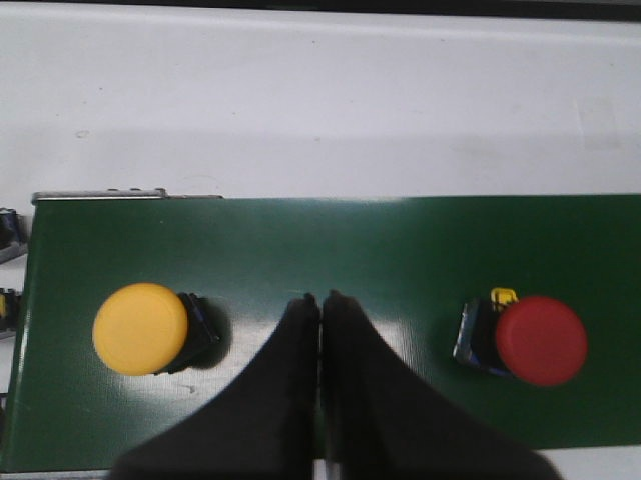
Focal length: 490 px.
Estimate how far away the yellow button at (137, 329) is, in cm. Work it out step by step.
True span ≈ 3.8 cm
Edge pixels: (93, 329), (187, 329)
Apparent span = 187 - 93 = 94 px
Distance from the camera = focal length · true span / apparent span = 490 · 3.8 / 94 = 19.8 cm
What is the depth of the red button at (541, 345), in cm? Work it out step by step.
True span ≈ 3.7 cm
Edge pixels: (541, 296), (541, 385)
Apparent span = 385 - 296 = 89 px
Distance from the camera = focal length · true span / apparent span = 490 · 3.7 / 89 = 20.4 cm
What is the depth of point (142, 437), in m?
0.256
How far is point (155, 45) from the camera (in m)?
0.396
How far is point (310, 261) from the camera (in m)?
0.284
